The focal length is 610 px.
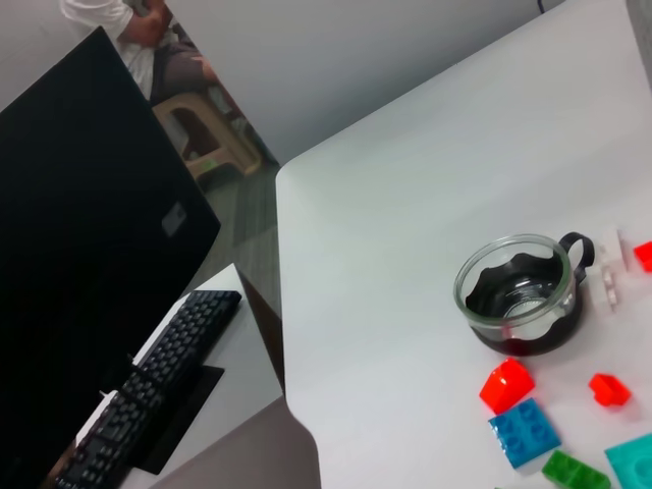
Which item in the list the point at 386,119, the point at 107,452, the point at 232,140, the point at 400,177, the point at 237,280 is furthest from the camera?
the point at 232,140

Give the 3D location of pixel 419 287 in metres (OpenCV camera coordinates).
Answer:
(0.071, 0.032, 0.503)

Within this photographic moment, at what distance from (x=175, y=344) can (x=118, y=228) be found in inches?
8.46

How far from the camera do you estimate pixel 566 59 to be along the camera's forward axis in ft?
2.027

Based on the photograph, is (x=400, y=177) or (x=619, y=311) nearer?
(x=619, y=311)

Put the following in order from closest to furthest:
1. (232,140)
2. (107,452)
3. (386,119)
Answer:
(386,119), (107,452), (232,140)

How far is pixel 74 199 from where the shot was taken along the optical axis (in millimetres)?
757

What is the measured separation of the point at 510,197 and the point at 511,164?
44mm

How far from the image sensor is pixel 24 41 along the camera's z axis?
197.1 centimetres

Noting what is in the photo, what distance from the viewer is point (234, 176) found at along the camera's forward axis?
8.589ft

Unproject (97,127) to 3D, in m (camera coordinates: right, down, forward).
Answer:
(-0.295, -0.152, 0.782)

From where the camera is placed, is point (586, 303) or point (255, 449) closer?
point (586, 303)

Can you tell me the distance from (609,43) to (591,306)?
0.320 m

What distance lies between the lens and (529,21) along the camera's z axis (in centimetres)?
75.0

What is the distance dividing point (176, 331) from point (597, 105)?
68.0 cm

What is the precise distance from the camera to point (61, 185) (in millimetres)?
741

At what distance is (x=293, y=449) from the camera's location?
834 millimetres

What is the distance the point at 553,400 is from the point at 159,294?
2.089 ft

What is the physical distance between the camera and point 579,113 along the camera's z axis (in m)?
0.550

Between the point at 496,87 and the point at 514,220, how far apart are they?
0.215 m

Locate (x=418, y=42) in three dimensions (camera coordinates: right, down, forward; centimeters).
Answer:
(10.5, -25.3, 75.9)

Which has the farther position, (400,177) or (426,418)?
(400,177)

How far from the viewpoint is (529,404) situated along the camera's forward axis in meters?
0.371
